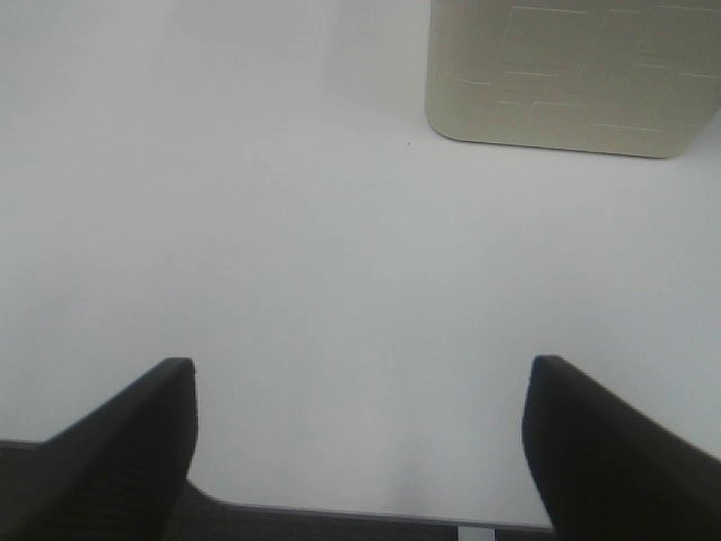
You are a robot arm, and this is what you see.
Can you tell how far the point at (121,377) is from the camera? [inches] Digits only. 13.6
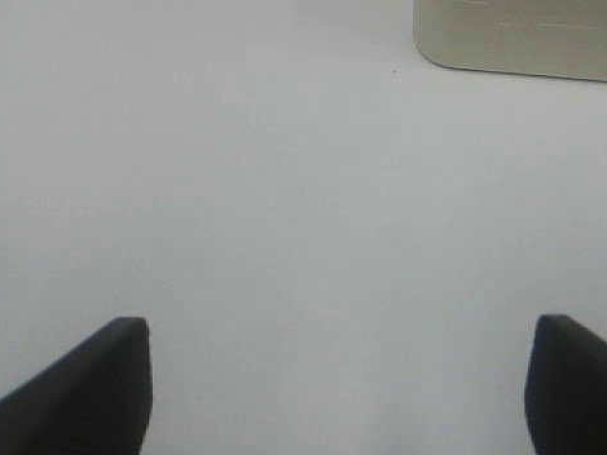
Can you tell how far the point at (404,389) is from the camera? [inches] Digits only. 13.3
